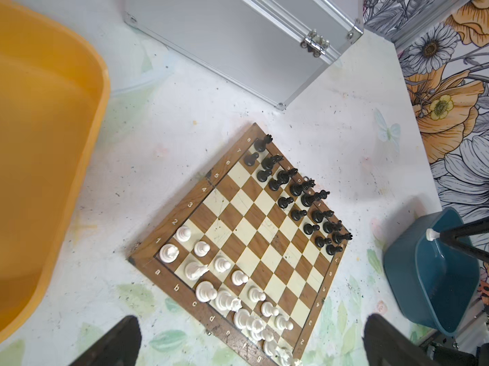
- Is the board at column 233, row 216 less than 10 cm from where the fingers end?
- No.
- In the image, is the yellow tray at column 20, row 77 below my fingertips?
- No.
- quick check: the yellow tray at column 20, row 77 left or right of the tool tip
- Left.
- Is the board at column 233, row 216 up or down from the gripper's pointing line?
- Down.
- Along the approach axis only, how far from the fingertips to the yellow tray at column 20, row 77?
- Approximately 19.2 cm.
